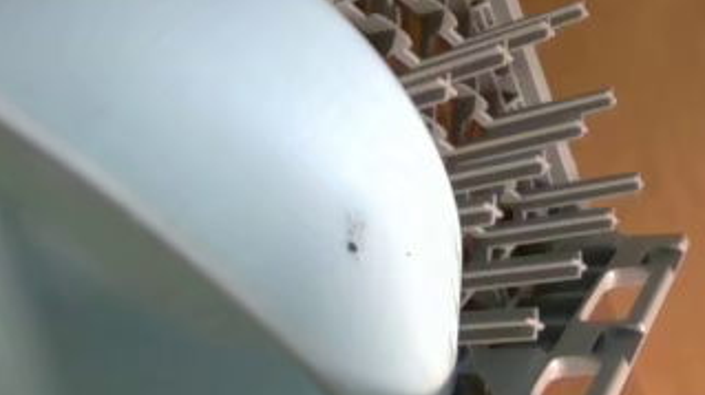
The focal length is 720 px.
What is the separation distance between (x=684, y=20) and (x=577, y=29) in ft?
0.242

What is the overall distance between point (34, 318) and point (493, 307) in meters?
0.292

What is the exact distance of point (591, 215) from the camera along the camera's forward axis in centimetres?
38.2

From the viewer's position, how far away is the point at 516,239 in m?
0.414

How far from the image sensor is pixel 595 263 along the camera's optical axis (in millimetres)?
438

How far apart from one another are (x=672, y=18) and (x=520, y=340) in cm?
25.5

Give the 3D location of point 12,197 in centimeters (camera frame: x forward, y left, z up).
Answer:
(14.8, 6.7, 0.0)

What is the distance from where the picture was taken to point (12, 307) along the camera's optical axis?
0.151m

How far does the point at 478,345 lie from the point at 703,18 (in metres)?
0.270

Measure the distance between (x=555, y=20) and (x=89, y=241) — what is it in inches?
12.62

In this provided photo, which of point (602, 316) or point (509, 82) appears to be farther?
point (509, 82)

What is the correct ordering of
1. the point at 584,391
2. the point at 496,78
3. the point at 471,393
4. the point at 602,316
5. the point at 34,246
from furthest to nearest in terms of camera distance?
the point at 496,78 → the point at 602,316 → the point at 584,391 → the point at 34,246 → the point at 471,393

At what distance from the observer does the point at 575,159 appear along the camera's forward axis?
54.3 cm

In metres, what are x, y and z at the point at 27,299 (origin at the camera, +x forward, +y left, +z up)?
(0.152, 0.065, -0.021)

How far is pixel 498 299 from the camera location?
1.321 feet

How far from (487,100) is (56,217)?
0.349m

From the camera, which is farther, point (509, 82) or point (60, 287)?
point (509, 82)

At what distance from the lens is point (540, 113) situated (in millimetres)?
427

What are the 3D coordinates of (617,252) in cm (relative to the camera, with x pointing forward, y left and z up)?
(44.4, -16.9, -3.5)

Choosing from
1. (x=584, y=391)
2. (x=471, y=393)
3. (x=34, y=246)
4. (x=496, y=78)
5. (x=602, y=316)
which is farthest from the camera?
(x=496, y=78)

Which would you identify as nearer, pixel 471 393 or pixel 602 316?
pixel 471 393

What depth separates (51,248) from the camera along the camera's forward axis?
152 millimetres

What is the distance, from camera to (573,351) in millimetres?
354
